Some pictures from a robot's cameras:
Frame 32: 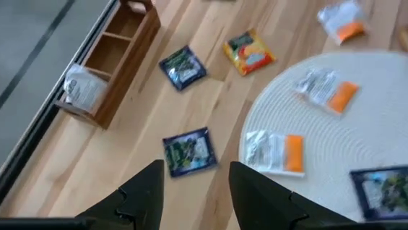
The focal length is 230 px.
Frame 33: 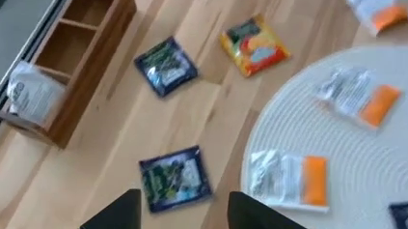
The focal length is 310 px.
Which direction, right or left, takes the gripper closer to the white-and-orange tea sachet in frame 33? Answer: right
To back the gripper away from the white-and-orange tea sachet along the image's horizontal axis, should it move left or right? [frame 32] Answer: left
